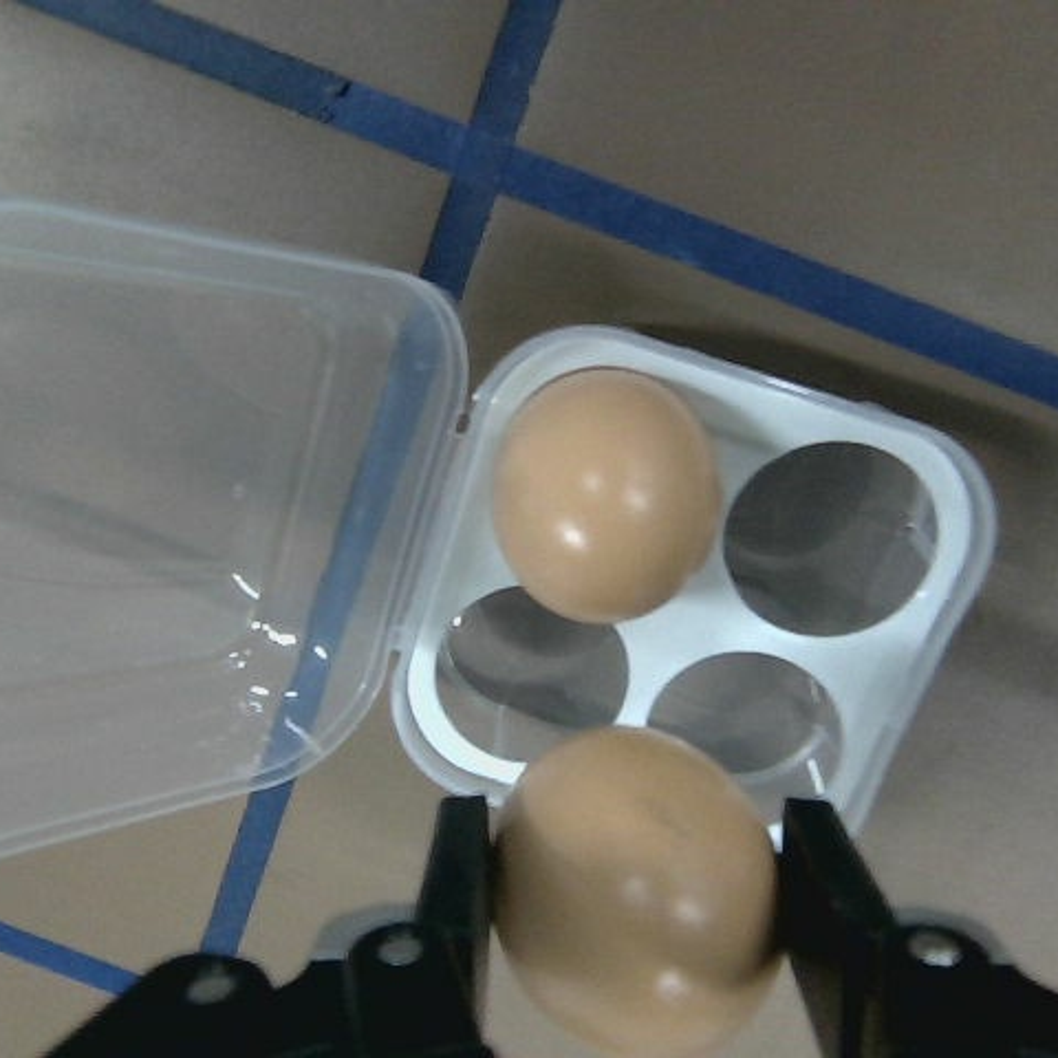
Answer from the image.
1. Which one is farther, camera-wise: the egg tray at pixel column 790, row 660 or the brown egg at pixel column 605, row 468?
I think the egg tray.
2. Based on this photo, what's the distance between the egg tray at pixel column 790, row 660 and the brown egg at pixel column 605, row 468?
I'd say 6.5 centimeters.
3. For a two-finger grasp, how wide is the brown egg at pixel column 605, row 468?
Something like 4.0 centimeters.
